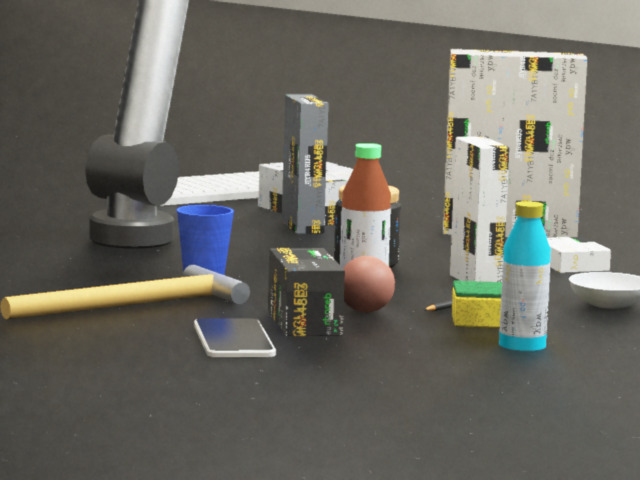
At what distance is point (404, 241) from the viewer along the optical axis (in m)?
3.175

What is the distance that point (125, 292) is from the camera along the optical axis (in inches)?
107.29

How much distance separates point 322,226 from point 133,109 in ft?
1.061

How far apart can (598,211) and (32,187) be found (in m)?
0.846

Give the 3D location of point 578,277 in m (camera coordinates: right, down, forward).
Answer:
(0.317, 0.046, 2.853)

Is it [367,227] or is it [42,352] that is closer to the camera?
[42,352]

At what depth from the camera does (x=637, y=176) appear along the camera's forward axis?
3.766m

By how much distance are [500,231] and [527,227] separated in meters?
0.316

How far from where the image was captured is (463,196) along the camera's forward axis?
2915mm

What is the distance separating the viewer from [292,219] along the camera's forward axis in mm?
3224

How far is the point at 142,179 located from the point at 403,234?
399 millimetres

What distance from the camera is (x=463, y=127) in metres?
3.199

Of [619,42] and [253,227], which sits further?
[619,42]

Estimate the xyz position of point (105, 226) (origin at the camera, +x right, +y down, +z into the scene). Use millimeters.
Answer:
(-283, -18, 3069)

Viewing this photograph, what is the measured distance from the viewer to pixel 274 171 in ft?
11.003

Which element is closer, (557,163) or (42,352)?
(42,352)

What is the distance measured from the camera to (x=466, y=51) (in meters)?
3.212
